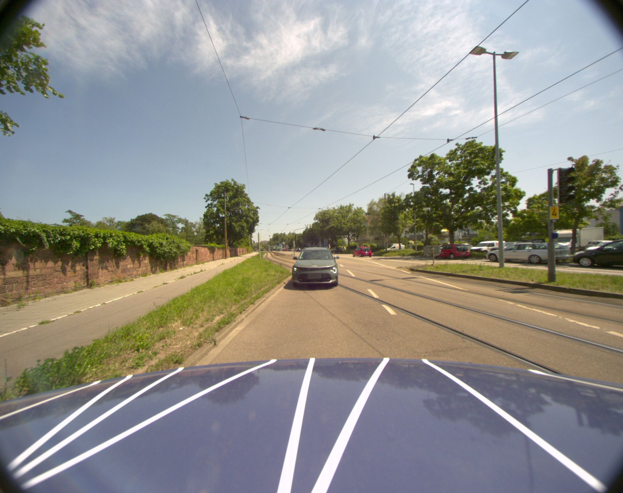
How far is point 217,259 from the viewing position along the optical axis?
102 feet

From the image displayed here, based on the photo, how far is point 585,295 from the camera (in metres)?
5.94

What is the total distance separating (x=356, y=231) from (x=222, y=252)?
32.0 m

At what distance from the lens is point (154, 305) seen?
264 inches

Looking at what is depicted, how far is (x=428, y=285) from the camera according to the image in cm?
888

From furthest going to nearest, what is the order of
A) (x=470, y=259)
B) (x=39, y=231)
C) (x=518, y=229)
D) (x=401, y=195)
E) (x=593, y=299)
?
1. (x=518, y=229)
2. (x=401, y=195)
3. (x=470, y=259)
4. (x=39, y=231)
5. (x=593, y=299)

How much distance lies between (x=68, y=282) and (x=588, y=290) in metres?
17.2

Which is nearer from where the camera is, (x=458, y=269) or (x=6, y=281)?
(x=6, y=281)

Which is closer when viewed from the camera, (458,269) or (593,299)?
(593,299)

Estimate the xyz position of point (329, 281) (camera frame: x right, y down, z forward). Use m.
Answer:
(0.70, 1.29, 8.84)

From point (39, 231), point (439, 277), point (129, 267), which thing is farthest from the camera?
point (129, 267)

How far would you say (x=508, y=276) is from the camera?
28.4 ft

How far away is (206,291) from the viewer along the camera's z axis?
7.87 m

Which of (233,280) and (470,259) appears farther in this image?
(470,259)

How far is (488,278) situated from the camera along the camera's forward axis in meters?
8.89

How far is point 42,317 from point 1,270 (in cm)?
215

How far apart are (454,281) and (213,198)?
151 feet

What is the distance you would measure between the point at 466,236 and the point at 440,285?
202ft

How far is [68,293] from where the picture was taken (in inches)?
316

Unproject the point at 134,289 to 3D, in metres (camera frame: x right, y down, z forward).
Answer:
(-7.70, 1.74, 9.45)

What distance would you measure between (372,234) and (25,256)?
5116 centimetres

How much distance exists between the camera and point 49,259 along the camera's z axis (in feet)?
24.3

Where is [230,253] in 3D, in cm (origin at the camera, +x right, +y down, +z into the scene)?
(-1559, 94, 4157)
